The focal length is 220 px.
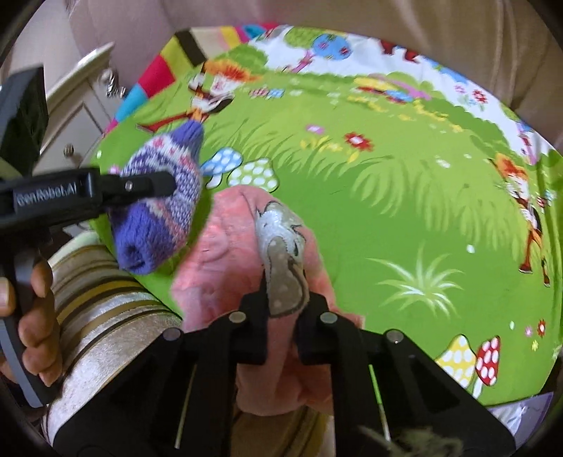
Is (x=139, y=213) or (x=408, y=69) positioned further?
(x=408, y=69)

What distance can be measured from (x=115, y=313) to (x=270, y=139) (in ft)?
0.825

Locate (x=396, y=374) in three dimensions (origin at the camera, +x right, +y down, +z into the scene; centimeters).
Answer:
(3.6, 5.0, 4.8)

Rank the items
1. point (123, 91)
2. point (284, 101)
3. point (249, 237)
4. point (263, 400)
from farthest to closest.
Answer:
point (123, 91) → point (284, 101) → point (249, 237) → point (263, 400)

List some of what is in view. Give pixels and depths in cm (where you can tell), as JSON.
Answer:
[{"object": "striped cushion", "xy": [106, 299], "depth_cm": 12.7}, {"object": "pink fleece garment", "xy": [225, 253]}]

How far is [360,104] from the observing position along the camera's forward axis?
0.981 feet

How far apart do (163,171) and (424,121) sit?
0.374 m

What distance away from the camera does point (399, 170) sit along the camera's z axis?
0.224m

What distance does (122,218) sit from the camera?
0.108 metres

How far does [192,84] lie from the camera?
0.316m

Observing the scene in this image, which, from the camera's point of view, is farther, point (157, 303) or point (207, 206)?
point (207, 206)

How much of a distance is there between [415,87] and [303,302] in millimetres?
496

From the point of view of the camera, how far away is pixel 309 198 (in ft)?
0.690

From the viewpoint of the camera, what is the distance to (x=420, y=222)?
18.9 cm

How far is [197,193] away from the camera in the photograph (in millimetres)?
145

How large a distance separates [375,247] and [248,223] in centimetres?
11.5

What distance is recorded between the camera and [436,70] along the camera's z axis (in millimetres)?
325

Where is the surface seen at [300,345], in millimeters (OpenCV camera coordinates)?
(6, 47, 70)
